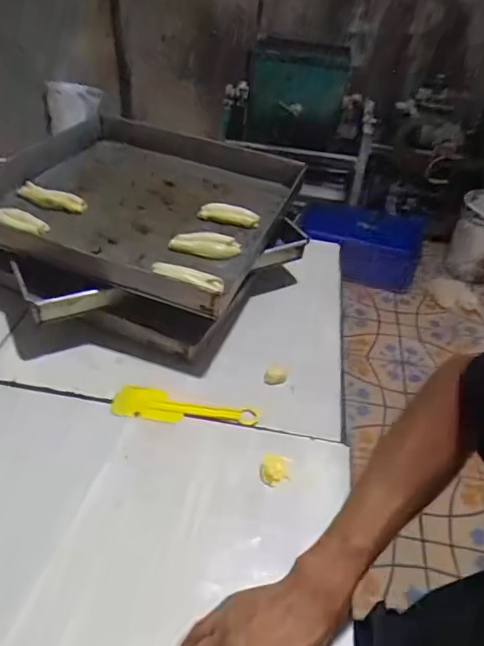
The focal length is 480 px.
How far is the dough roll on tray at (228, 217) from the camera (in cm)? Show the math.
Edges: (199, 209), (259, 220)
Real size ≈ 10.5 cm
Size in the image = √((259 - 199)² + (220 - 209)²) = 61 px
Distance = focal length × real size / size in the image = 480 × 10.5 / 61 = 82.6 cm
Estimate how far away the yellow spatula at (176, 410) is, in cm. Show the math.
Edges: (113, 398), (257, 420)
Real size ≈ 19.5 cm
Size in the image = √((257 - 113)² + (420 - 398)²) = 146 px
Distance = focal length × real size / size in the image = 480 × 19.5 / 146 = 64.1 cm
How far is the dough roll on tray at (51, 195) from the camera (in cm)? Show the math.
Edges: (17, 189), (86, 209)
Real size ≈ 12.0 cm
Size in the image = √((86 - 17)² + (209 - 189)²) = 72 px
Distance = focal length × real size / size in the image = 480 × 12.0 / 72 = 80.0 cm
